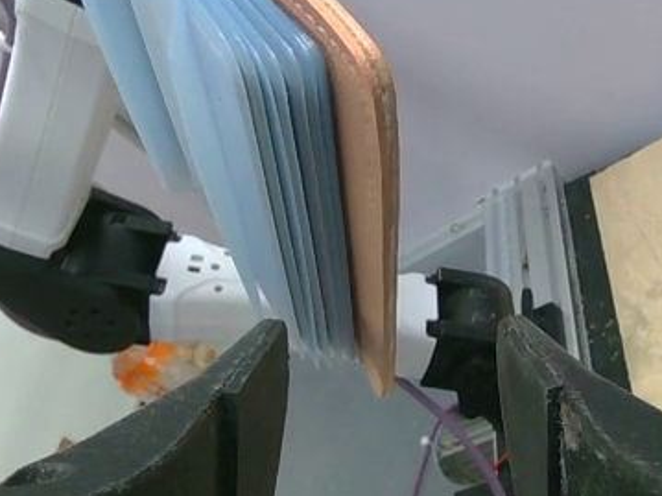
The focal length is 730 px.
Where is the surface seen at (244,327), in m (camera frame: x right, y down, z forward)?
(-0.059, 0.055, 0.507)

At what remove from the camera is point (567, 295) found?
2.110ft

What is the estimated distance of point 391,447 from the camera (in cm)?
69.6

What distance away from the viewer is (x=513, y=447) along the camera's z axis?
4.80 inches

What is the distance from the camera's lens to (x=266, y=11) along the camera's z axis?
130 millimetres

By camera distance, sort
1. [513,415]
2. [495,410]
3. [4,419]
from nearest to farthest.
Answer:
[513,415]
[495,410]
[4,419]

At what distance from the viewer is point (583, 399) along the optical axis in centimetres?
9.3

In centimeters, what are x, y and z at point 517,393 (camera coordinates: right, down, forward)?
(3.1, 2.4, 11.9)

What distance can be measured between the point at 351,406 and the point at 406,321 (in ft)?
1.015

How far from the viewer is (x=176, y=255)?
19.91 inches

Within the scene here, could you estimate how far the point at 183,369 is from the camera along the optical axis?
0.894m

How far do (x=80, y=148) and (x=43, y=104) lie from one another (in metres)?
0.033

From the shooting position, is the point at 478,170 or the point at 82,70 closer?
the point at 82,70

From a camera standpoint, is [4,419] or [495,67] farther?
[4,419]

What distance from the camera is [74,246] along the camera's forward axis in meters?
0.484

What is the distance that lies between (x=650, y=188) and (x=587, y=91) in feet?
0.399

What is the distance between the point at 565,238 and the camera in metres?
0.693

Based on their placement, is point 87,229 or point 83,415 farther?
point 83,415

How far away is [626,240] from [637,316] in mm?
88

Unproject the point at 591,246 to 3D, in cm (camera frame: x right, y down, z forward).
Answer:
(24.5, -0.2, 66.5)

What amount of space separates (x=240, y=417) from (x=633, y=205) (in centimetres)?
62.8

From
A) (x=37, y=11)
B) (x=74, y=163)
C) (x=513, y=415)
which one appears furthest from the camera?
(x=74, y=163)

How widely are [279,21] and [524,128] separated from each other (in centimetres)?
65.9
